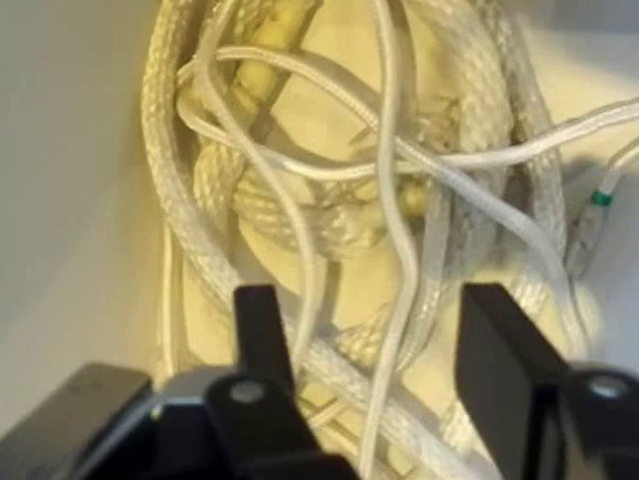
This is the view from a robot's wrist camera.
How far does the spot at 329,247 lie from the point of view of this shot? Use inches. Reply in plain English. Somewhere near 14.7 inches.
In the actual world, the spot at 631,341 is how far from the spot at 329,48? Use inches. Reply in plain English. Straight line: 6.3 inches.
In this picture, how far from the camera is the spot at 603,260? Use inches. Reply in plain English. 14.8 inches.
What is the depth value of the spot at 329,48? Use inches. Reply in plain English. Roughly 14.8 inches from the viewpoint.
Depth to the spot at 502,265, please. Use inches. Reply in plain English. 14.3 inches.
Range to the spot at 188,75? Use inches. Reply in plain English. Approximately 14.5 inches.
